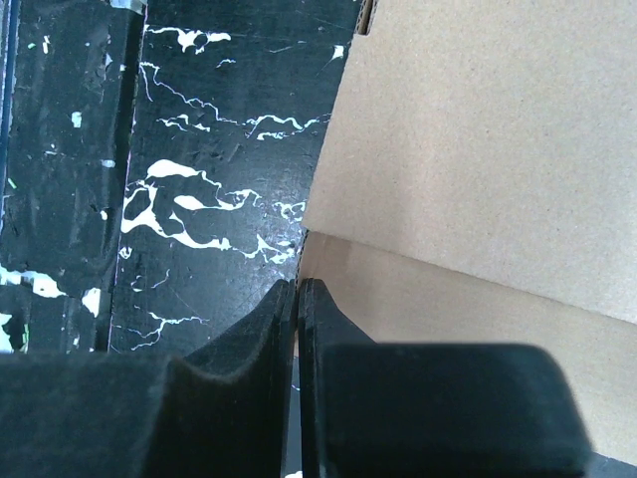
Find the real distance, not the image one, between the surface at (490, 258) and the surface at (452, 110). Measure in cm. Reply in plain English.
Estimated: 4.9 centimetres.

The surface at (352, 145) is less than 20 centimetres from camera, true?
yes

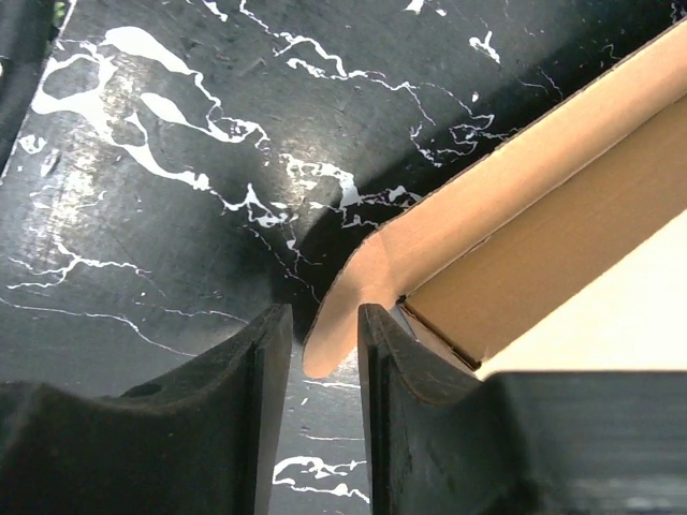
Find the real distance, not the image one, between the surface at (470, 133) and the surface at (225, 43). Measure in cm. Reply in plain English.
Estimated: 10.2 centimetres.

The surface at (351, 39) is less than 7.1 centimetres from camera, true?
no

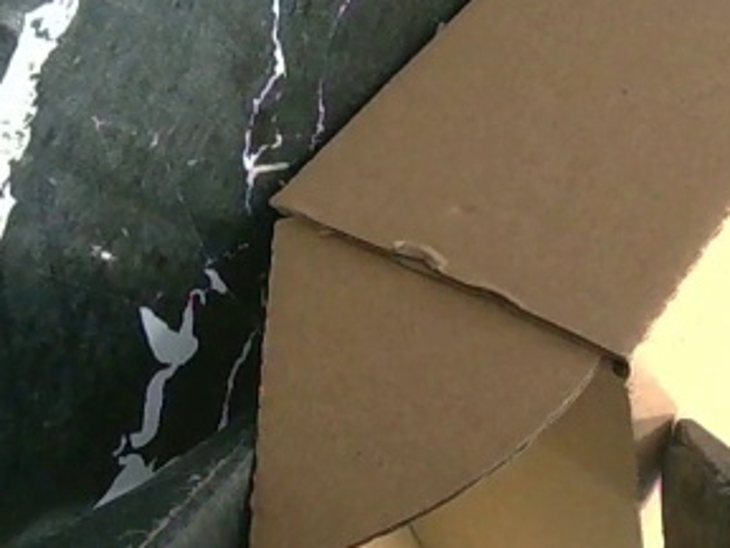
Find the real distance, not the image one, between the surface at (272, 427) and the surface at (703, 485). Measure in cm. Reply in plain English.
Estimated: 5.4 centimetres.

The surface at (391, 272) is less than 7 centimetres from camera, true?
no

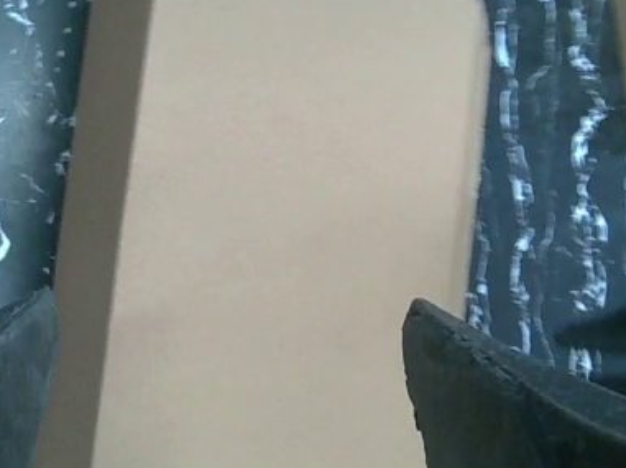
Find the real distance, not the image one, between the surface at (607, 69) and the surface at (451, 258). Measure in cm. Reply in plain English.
Estimated: 32.3 centimetres.

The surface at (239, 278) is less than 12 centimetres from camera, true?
no

